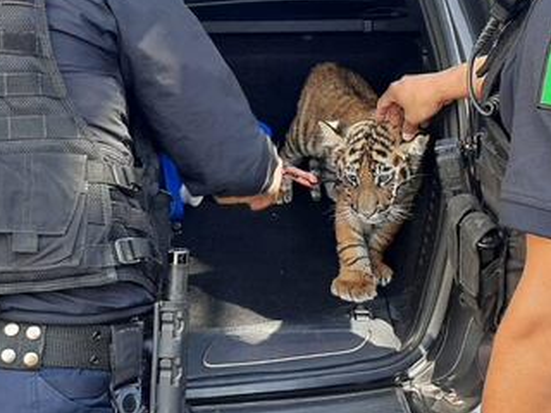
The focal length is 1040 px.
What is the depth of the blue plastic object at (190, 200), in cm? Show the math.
Endpoints: (169, 217), (270, 127)
Real span ≈ 26.7 cm
Apparent span = √((270 − 169)² + (217 − 127)²) = 135 px
Depth = focal length × real span / apparent span = 1040 × 26.7 / 135 = 205.7 cm
